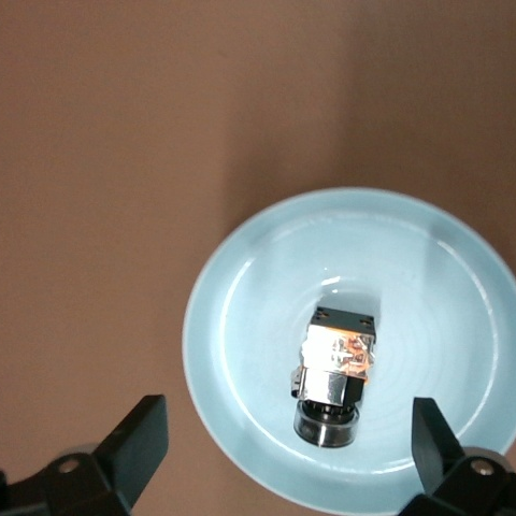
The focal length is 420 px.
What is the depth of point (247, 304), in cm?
23.4
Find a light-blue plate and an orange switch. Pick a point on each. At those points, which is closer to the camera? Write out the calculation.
Light-blue plate: pixel (249, 291), depth ~ 23.2 cm
Orange switch: pixel (337, 371), depth ~ 20.8 cm
Depths: 20.8 < 23.2
Closer: orange switch
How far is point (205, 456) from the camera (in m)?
0.270
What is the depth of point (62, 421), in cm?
28.1
